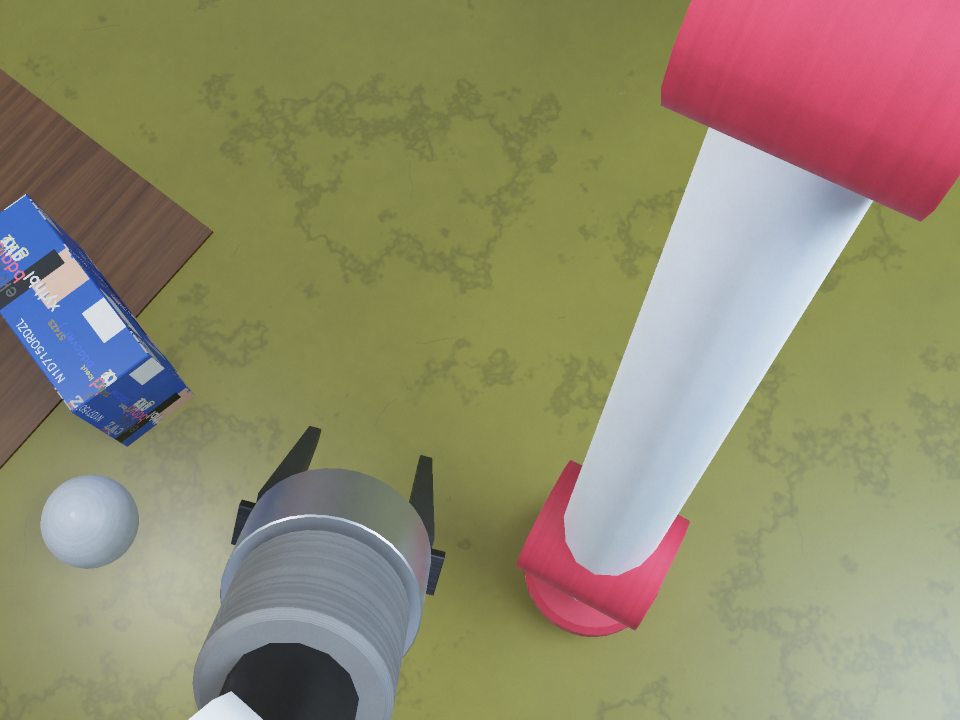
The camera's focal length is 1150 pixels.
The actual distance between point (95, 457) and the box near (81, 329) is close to 0.113 metres.
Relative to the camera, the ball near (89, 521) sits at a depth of 0.672 metres.
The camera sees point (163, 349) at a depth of 0.758 metres.
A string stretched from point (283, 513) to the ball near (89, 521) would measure 0.272 metres.
